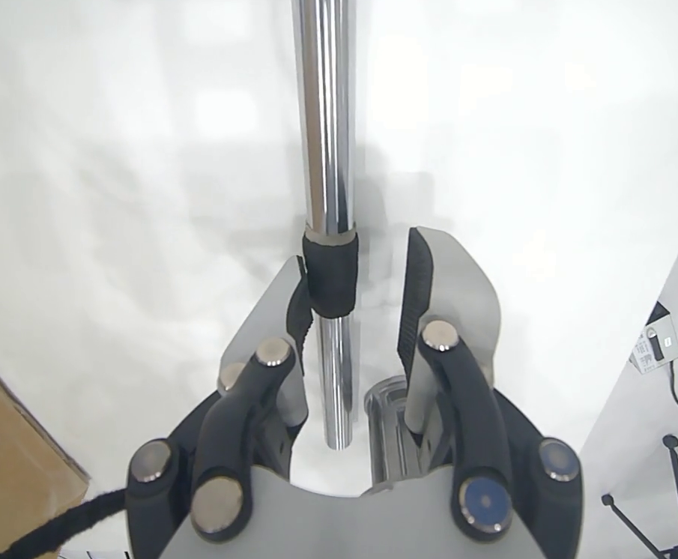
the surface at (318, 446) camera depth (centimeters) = 23.9
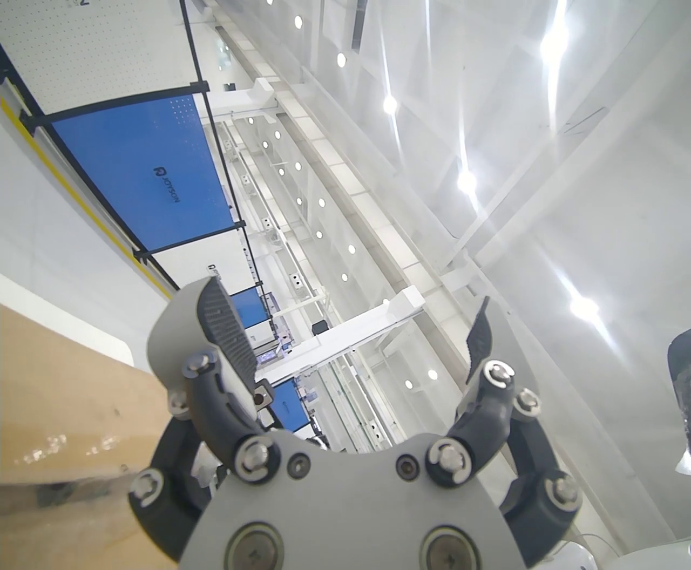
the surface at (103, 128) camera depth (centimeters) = 160.2
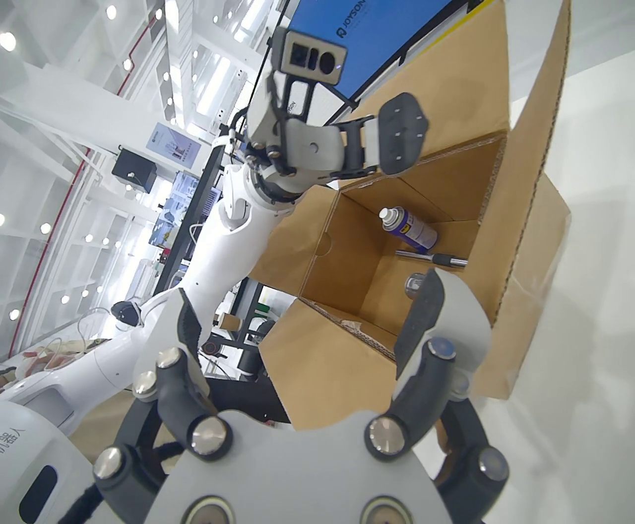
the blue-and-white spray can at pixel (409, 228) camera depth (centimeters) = 39.0
